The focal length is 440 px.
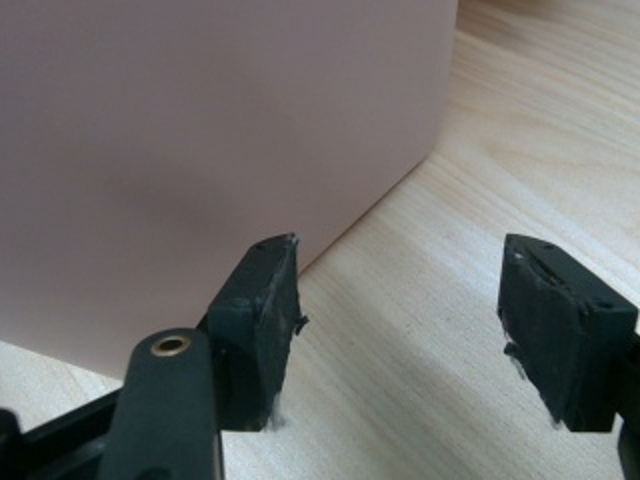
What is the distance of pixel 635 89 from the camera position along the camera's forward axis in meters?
0.170

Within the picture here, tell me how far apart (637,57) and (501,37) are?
0.196ft

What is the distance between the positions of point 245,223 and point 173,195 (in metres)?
0.015

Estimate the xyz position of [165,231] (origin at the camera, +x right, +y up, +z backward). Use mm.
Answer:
(-32, 2, -94)

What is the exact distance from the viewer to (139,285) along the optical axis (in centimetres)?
9.9

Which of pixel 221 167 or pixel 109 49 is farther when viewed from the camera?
pixel 221 167

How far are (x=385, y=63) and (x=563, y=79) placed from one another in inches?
4.38

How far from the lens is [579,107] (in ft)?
0.557

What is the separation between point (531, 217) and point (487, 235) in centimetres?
1.8

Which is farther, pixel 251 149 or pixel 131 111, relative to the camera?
pixel 251 149

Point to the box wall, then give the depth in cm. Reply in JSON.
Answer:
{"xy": [157, 151], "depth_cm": 8.1}

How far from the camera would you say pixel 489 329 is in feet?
0.434

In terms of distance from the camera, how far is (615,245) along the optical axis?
0.138 m

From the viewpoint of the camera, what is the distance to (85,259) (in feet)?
0.277

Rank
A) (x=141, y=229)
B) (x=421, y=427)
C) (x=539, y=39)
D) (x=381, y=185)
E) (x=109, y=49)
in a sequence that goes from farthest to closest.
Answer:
(x=539, y=39)
(x=381, y=185)
(x=421, y=427)
(x=141, y=229)
(x=109, y=49)

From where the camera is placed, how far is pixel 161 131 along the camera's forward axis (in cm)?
7.9

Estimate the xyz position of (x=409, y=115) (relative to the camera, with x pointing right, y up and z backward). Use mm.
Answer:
(29, 41, -140)

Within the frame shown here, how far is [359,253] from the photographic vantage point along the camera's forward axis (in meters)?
0.154
